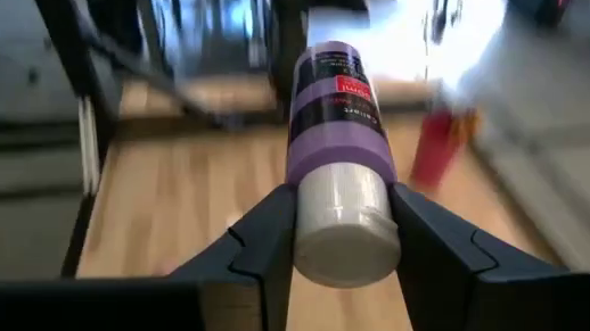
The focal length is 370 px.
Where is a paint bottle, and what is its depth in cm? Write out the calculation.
Location: (342, 174)
Edge pixels: (287, 168), (392, 160)
Span in pixels = √((392 − 287)² + (168 − 160)²) = 105 px
True span ≈ 2.9 cm
Distance = focal length × true span ÷ span in pixels = 370 × 2.9 ÷ 105 = 10.2 cm
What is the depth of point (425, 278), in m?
0.078
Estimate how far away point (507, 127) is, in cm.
223.3
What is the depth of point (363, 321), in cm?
51.1
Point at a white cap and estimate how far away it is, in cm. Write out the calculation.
Location: (346, 239)
Edge pixels: (347, 163), (347, 287)
Span in pixels = 287 − 163 = 124 px
True span ≈ 3.1 cm
Distance = focal length × true span ÷ span in pixels = 370 × 3.1 ÷ 124 = 9.2 cm
